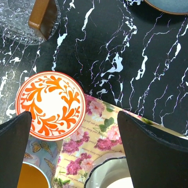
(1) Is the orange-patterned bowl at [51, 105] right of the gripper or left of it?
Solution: left
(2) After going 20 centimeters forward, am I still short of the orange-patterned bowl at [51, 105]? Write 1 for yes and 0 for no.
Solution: 0
